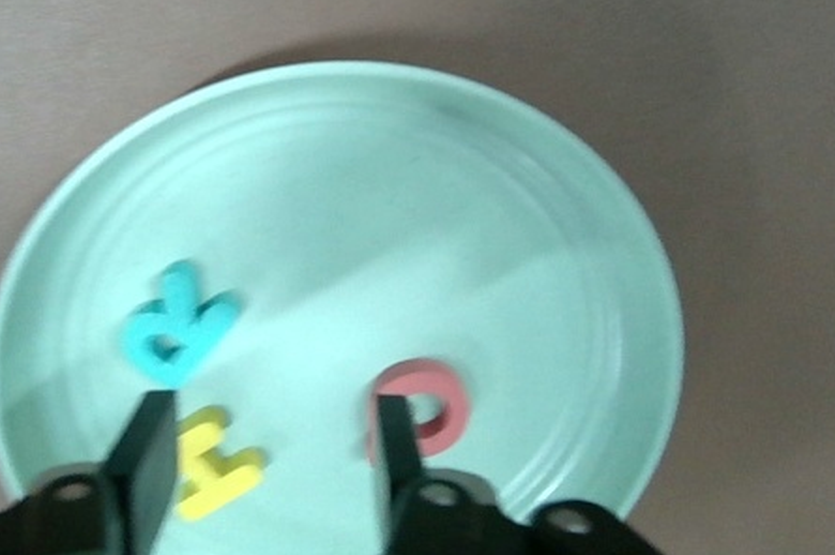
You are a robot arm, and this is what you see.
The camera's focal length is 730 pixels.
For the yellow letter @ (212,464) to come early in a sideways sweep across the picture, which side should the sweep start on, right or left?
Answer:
left
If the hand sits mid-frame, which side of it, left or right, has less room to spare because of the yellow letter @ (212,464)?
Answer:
left
